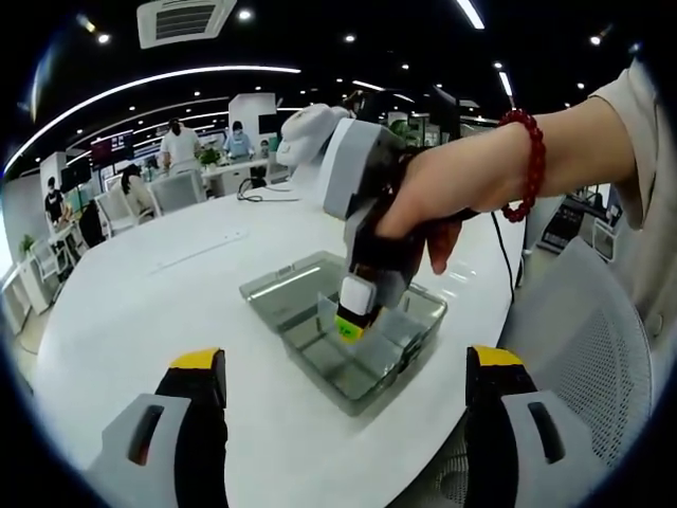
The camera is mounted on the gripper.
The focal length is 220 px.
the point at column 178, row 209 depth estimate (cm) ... 141.2
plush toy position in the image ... Not in view
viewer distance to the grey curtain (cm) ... Can't see any grey curtain
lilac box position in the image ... Not in frame
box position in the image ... column 278, row 291
